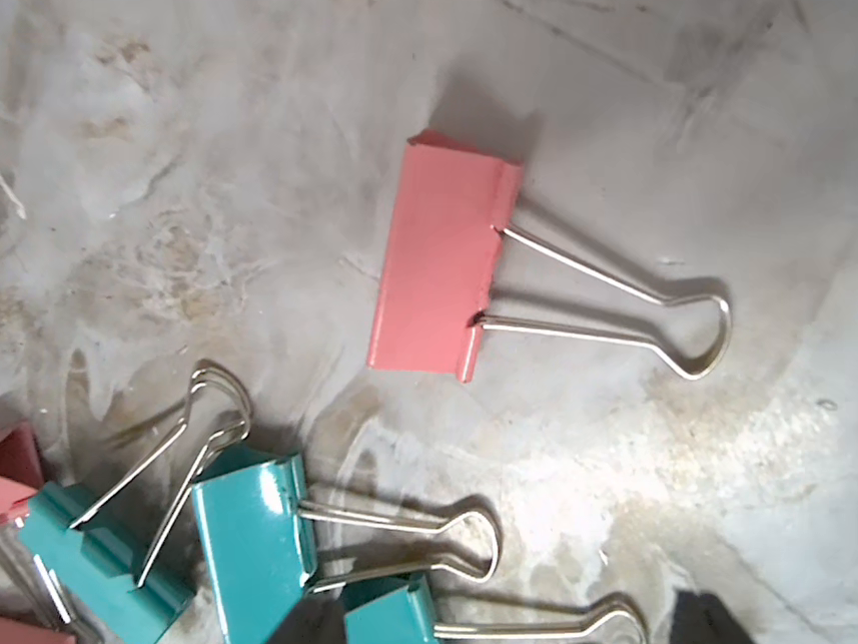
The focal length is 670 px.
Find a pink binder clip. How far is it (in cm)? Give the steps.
Position in the image: (455, 205)
Opposite edges: (388, 247), (727, 303)
Size in pixels = sqrt((727 - 388)^2 + (303 - 247)^2) = 344 px
Actual size: about 7.7 cm
Depth = focal length * actual size / size in pixels = 670 * 7.7 / 344 = 15.0 cm
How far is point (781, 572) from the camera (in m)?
0.162
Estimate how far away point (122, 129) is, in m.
0.179
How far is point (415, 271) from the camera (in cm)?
15.1
